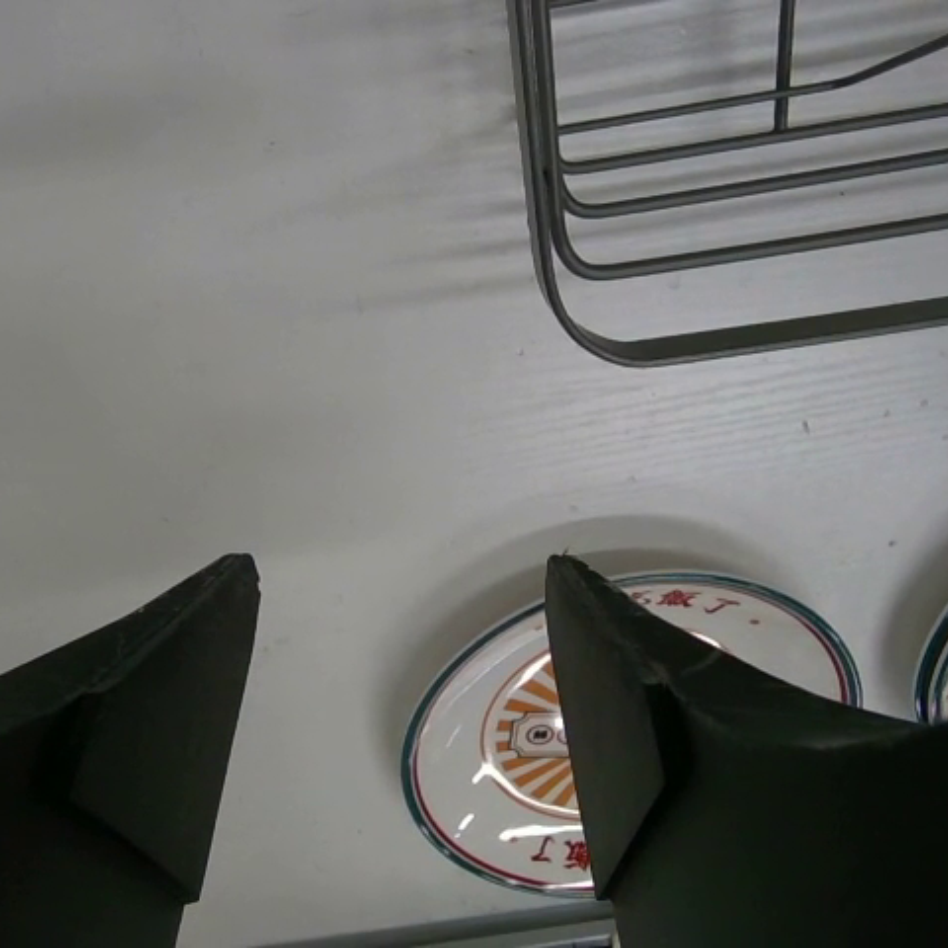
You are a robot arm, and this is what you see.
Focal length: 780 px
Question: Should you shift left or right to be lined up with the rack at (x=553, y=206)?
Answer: Right.

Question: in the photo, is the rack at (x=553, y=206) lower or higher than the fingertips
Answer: Higher.

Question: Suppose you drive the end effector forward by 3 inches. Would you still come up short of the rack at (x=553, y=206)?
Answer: Yep.

